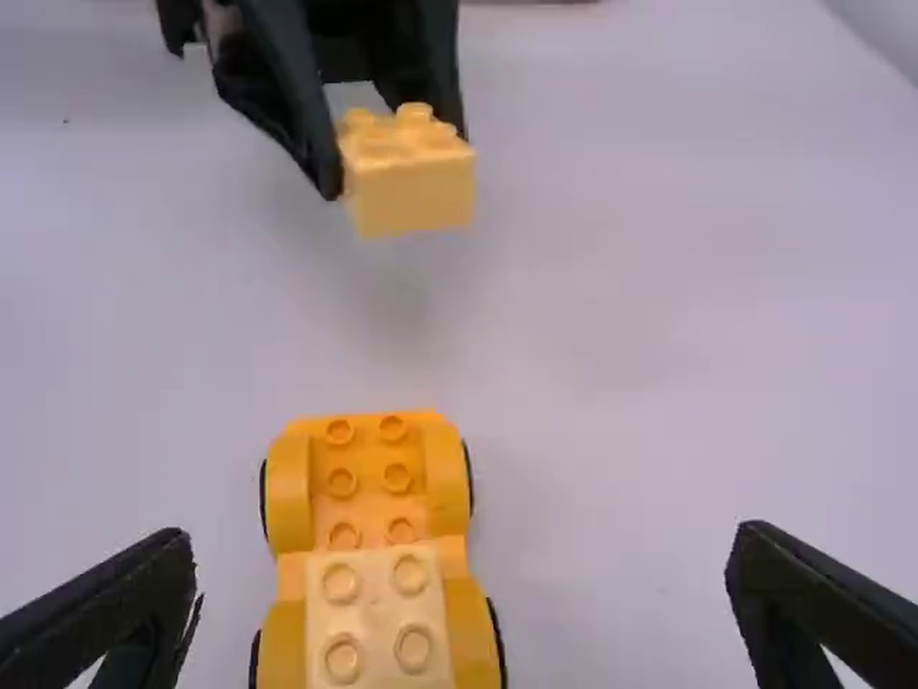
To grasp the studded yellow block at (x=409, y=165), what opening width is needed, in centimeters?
Width-wise, the studded yellow block at (x=409, y=165) comes in at 3.3 centimeters.

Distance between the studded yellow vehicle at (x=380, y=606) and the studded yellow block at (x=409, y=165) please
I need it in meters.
Measured point to point, the studded yellow vehicle at (x=380, y=606) and the studded yellow block at (x=409, y=165) are 0.106 meters apart.

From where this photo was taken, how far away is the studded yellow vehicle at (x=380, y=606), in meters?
The studded yellow vehicle at (x=380, y=606) appears at a camera distance of 0.131 meters.

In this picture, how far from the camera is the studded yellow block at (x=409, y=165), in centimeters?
The distance from the camera to the studded yellow block at (x=409, y=165) is 13.8 centimeters.

